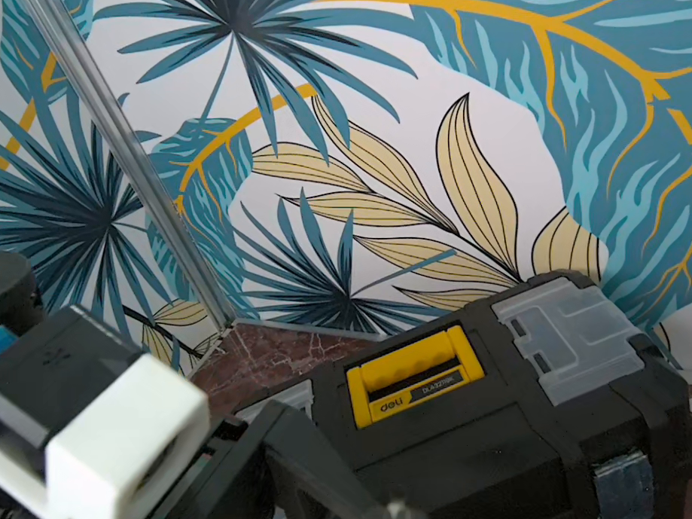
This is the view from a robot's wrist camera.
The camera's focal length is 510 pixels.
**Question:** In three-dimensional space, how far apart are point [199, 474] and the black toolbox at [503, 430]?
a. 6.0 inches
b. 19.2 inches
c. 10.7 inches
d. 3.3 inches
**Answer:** c

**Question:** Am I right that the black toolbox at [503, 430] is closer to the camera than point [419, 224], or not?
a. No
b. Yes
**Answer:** b

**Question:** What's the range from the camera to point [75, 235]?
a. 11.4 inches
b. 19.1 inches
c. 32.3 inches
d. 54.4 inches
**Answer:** c

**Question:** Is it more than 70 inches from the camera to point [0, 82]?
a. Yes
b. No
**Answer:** b

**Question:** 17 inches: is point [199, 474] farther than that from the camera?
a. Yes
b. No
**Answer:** b

